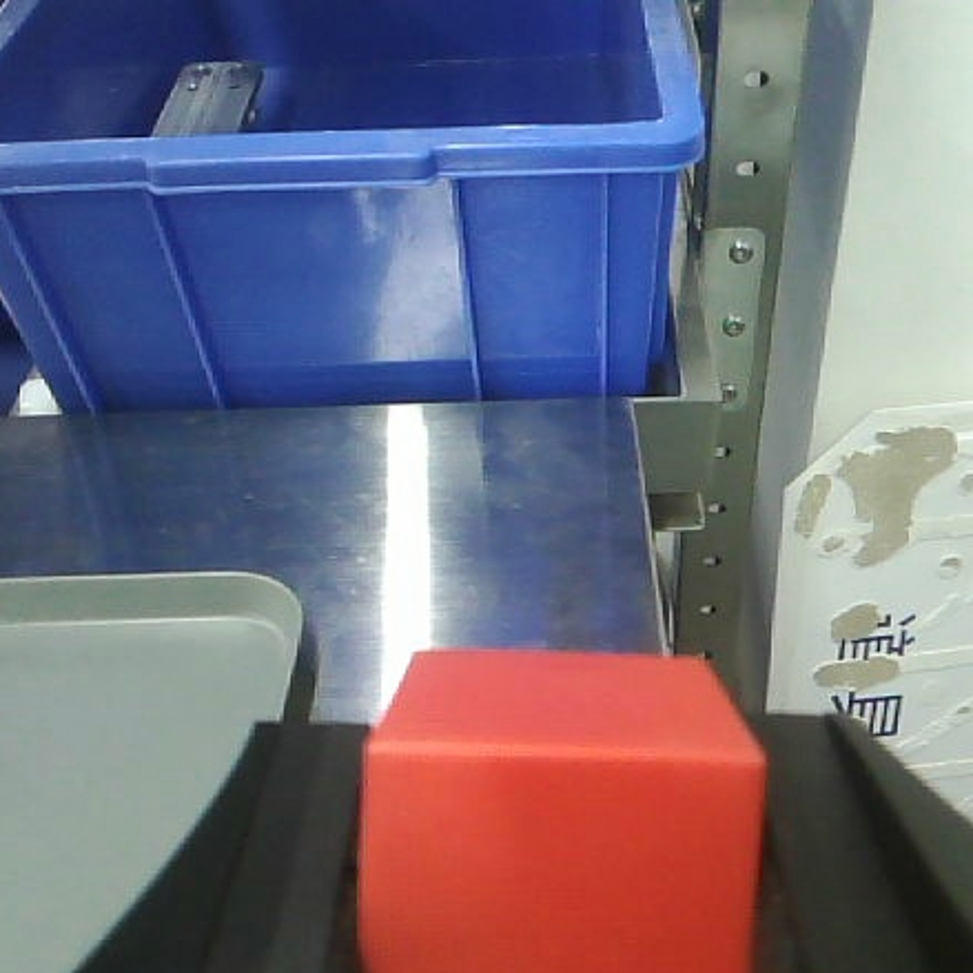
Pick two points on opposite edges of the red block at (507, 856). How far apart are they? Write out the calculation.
True size ~ 3.2 cm
Endpoints: (360, 856), (763, 856)
Apparent size = 763 - 360 = 403 px
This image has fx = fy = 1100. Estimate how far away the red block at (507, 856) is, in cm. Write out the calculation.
Depth = focal length * true size / apparent size = 1100 * 3.2 / 403 = 8.7 cm
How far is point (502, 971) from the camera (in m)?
0.09
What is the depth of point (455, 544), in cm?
47.4
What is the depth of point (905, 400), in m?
0.83
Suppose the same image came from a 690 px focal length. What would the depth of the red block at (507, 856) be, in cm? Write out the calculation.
Depth = focal length * true size / apparent size = 690 * 3.2 / 403 = 5.5 cm
